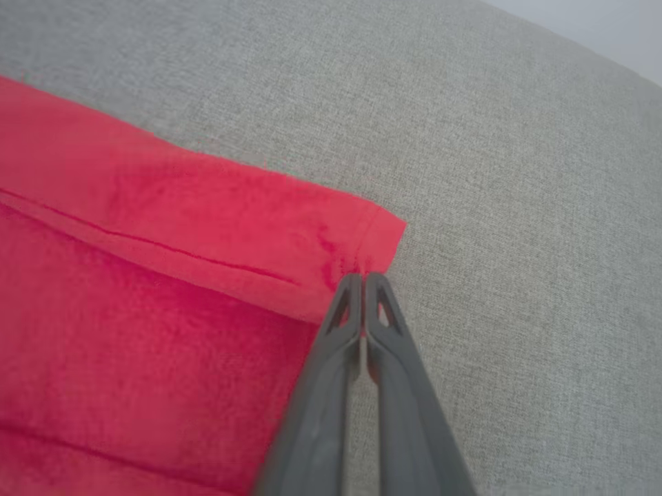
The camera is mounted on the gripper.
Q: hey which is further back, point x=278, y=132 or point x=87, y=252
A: Point x=278, y=132.
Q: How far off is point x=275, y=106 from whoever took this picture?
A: 176 millimeters.
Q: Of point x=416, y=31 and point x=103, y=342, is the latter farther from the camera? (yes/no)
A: No.
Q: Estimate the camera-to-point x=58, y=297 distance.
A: 132 millimeters.
